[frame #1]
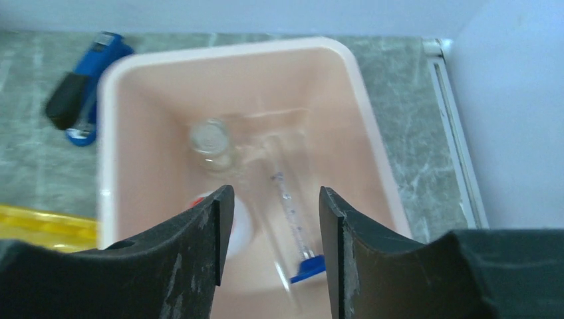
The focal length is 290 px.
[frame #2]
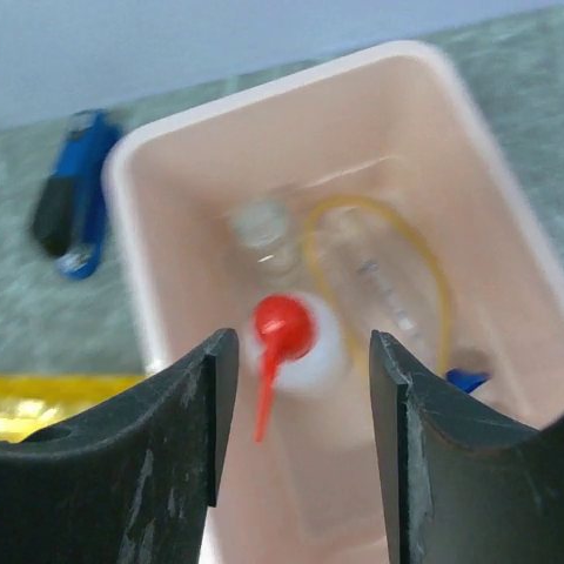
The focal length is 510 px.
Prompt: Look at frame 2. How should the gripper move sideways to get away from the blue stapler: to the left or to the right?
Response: right

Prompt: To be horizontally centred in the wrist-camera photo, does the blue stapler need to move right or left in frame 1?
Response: right

